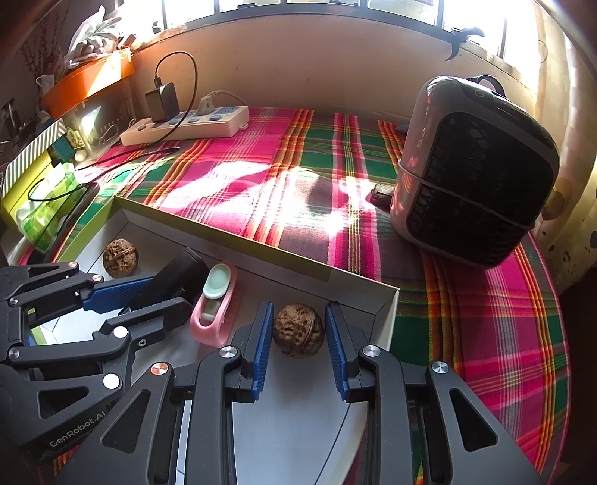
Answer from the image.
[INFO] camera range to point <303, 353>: 105 millimetres
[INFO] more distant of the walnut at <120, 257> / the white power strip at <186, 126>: The white power strip
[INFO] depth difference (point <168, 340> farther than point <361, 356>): 46 millimetres
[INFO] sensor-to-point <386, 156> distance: 263 millimetres
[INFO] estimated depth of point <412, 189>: 134 millimetres
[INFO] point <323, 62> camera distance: 304 millimetres
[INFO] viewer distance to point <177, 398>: 62 millimetres
